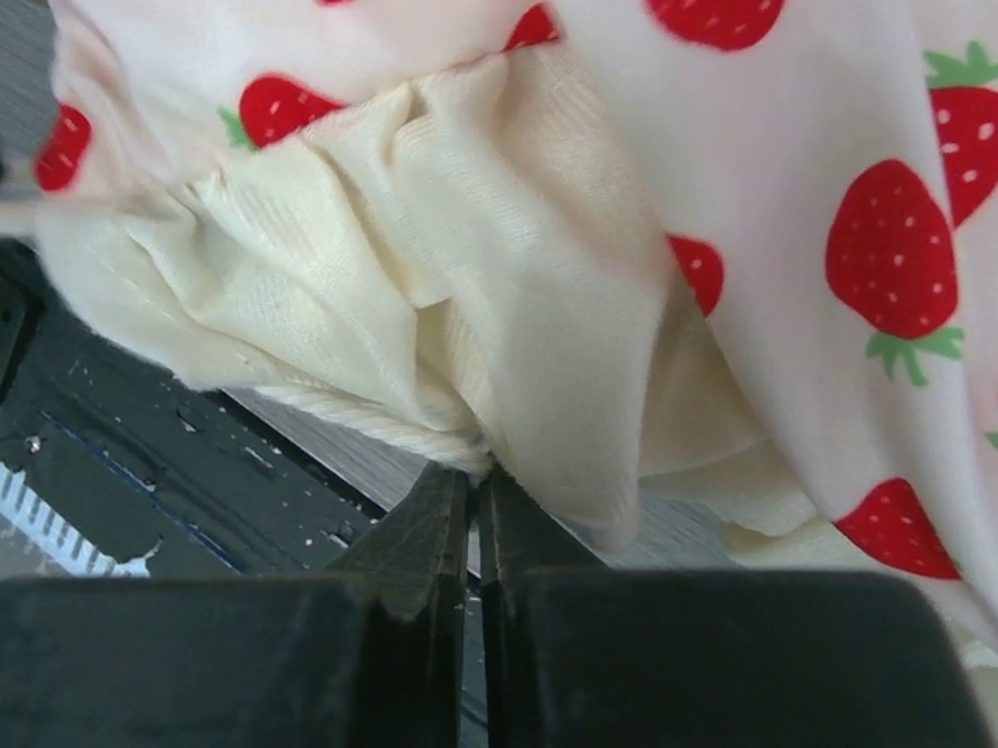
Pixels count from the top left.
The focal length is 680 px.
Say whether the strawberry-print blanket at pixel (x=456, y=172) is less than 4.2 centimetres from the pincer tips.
Nope.
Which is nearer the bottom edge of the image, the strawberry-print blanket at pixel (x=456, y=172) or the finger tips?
The finger tips.
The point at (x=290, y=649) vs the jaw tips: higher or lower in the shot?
Lower.
